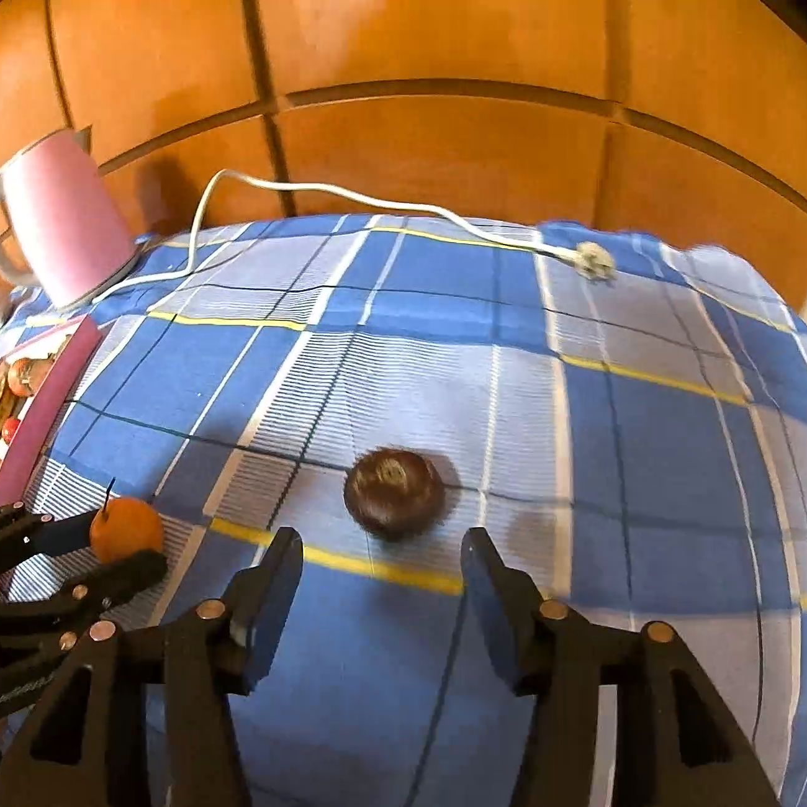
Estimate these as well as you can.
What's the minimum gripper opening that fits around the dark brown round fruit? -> 4.1 cm.
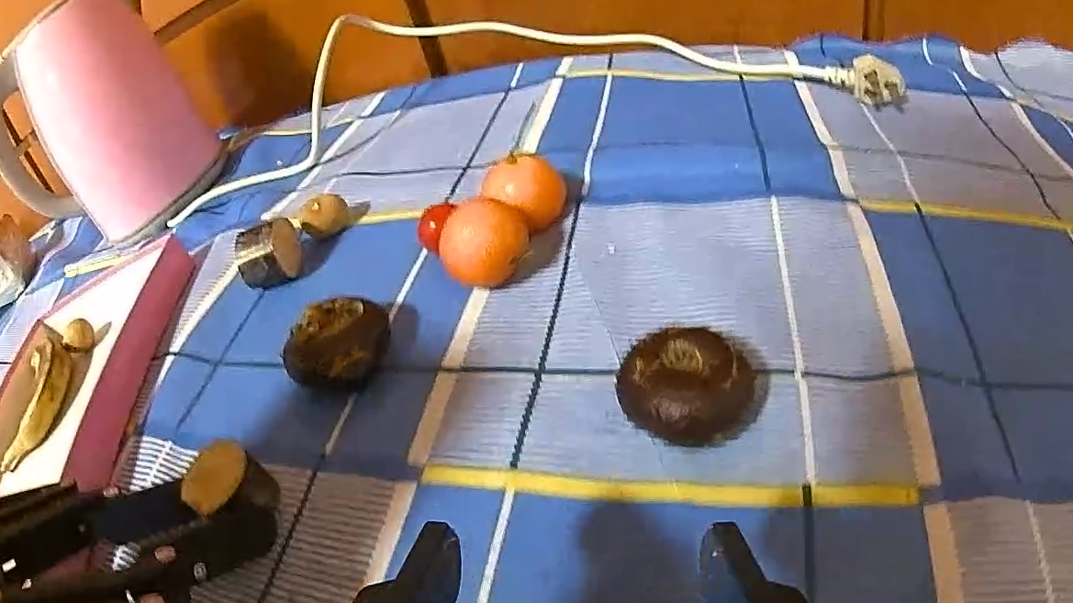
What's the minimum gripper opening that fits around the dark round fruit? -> 4.4 cm.
